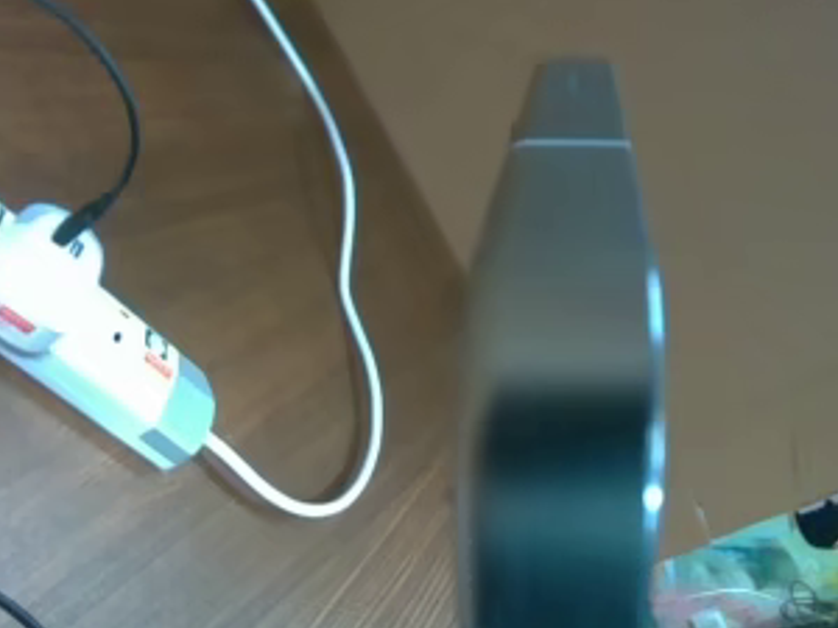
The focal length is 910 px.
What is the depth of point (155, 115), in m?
0.62
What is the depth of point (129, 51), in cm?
62.9
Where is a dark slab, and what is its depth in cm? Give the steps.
Position in the image: (562, 445)
Edges: (470, 473), (663, 480)
Span in the image = sqrt((663 - 470)**2 + (480 - 473)**2) = 193 px
Physical span ~ 1.1 cm
Depth = focal length * physical span / span in the image = 910 * 1.1 / 193 = 5.2 cm
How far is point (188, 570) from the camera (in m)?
0.50
